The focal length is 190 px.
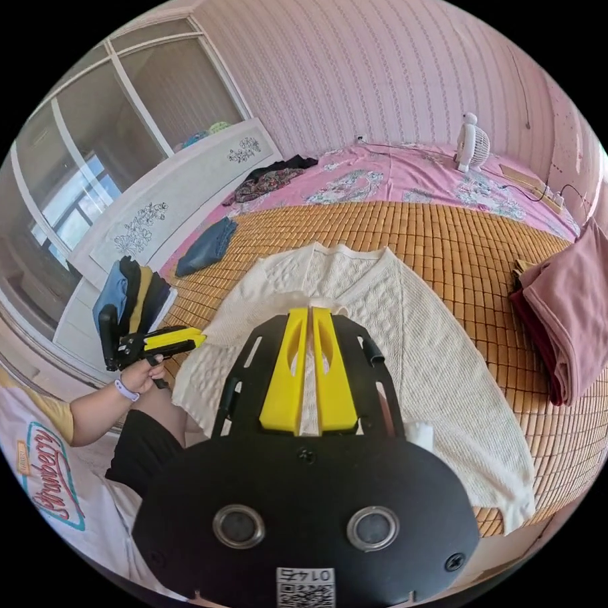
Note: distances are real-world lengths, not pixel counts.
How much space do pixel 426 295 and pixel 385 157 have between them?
1.00 metres

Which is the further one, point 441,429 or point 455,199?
point 455,199

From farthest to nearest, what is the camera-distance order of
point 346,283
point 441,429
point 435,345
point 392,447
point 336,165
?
point 336,165, point 346,283, point 435,345, point 441,429, point 392,447

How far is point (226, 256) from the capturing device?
2.269 ft

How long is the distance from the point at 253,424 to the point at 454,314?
0.37 m

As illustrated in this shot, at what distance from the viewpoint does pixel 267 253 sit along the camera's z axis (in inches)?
23.31

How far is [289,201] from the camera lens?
79.7 centimetres

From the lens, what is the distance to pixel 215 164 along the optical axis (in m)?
1.08

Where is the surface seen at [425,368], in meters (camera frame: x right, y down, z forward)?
(0.192, 0.102, 0.250)

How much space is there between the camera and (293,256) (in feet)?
1.72

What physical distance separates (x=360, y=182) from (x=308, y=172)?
1.475 ft

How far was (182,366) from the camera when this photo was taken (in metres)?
0.42

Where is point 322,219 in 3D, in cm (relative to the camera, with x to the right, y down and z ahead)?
(6.3, -28.9, 60.7)

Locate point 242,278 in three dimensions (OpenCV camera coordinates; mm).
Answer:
(-184, -76, 541)

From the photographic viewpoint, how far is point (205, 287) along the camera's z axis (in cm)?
61.8

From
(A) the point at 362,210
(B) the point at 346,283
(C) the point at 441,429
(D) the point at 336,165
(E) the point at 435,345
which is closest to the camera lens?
(C) the point at 441,429

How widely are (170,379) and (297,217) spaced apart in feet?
2.28

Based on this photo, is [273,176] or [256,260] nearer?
[256,260]

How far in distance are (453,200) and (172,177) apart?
1.50 metres

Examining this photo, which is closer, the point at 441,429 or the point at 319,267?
the point at 441,429

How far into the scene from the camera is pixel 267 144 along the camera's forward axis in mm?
1366

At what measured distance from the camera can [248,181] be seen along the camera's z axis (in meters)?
1.12

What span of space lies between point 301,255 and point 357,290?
0.20 meters
